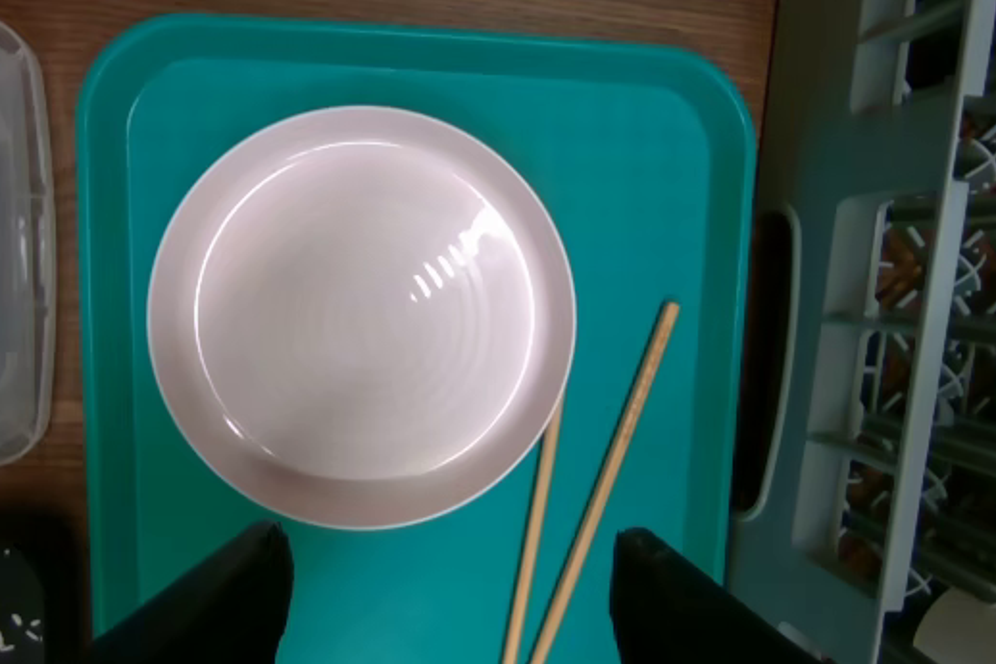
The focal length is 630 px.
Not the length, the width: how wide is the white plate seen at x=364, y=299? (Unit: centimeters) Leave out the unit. 18.5
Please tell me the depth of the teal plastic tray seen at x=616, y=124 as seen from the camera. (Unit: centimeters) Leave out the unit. 29.9
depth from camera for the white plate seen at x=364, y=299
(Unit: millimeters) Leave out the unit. 288
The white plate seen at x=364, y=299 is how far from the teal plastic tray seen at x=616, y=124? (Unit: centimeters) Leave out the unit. 14.7
